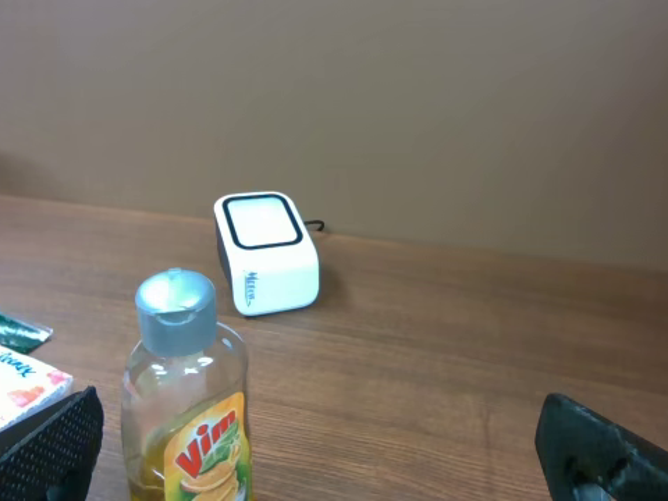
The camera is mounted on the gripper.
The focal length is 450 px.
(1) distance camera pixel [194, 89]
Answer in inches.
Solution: 23.0 in
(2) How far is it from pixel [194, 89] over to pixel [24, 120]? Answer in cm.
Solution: 27.9 cm
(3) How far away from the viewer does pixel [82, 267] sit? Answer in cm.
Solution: 51.2 cm
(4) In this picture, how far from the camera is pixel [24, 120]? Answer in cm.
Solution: 64.3 cm
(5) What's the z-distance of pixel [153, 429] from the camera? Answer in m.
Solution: 0.187 m
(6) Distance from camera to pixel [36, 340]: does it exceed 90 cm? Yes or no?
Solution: no
